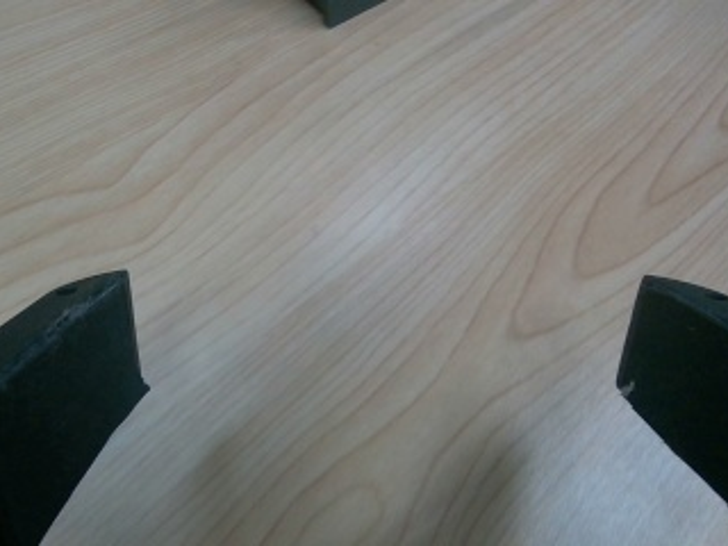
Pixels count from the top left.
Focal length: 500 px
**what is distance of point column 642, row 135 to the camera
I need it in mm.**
Around 176 mm.

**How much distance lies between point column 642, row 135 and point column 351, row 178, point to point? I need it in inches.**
Around 4.1 in.

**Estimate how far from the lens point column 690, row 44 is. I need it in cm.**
Around 20.4 cm.

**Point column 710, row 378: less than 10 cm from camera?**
Yes.

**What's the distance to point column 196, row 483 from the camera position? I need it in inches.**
Around 4.3 in.

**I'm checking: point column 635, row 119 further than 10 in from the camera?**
No.

